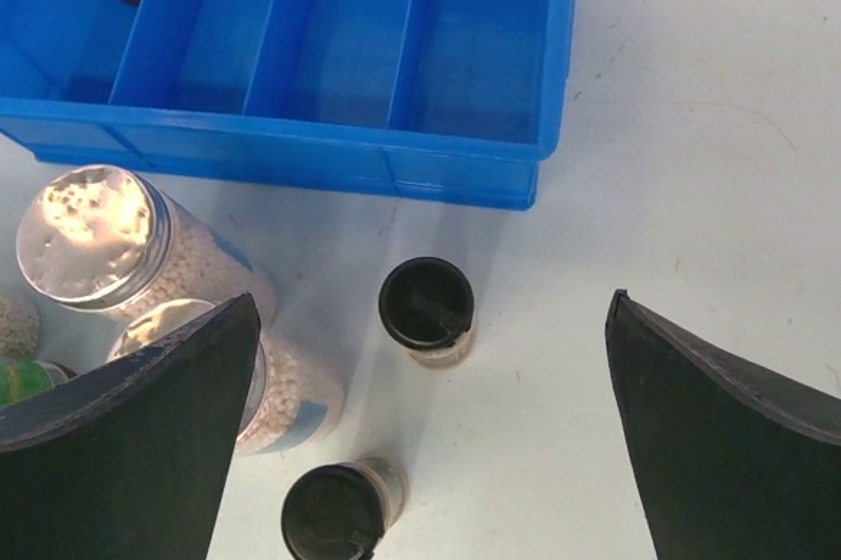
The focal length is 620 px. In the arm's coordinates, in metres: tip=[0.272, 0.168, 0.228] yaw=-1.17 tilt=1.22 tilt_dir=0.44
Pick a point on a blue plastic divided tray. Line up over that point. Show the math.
Blue plastic divided tray: at (335, 56)
Going straight down, the gripper lands at: (468, 393)
Gap right in the image: about -0.087 m
Gap up in the image: about 0.224 m
Image right, in the arm's axes = (cos(yaw), sin(yaw)) = (cos(-1.17), sin(-1.17)) = (0.390, -0.921)
Image up, in the arm's axes = (-sin(yaw), cos(yaw)) = (0.921, 0.390)
Move = gap right * image right + gap up * image up = -0.087 * (0.390, -0.921) + 0.224 * (0.921, 0.390) = (0.172, 0.167) m
New position = tip + move = (0.272, 0.168) + (0.172, 0.167) = (0.444, 0.335) m
Length of the move = sqrt(0.172^2 + 0.167^2) = 0.240 m
Already lined up (within 0.02 m)? 0.240 >= 0.02, so no
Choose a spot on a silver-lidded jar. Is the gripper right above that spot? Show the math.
Silver-lidded jar: at (119, 254)
Going straight down, the gripper lands at: (468, 393)
Gap right in the image: about -0.126 m
Gap up in the image: about 0.039 m
Image right, in the arm's axes = (cos(yaw), sin(yaw)) = (cos(-1.17), sin(-1.17)) = (0.390, -0.921)
Image up, in the arm's axes = (-sin(yaw), cos(yaw)) = (0.921, 0.390)
Move = gap right * image right + gap up * image up = -0.126 * (0.390, -0.921) + 0.039 * (0.921, 0.390) = (-0.013, 0.131) m
New position = tip + move = (0.272, 0.168) + (-0.013, 0.131) = (0.259, 0.299) m
Length of the move = sqrt((-0.013)^2 + 0.131^2) = 0.132 m
Lined up (within 0.02 m)? 0.132 >= 0.02, so no
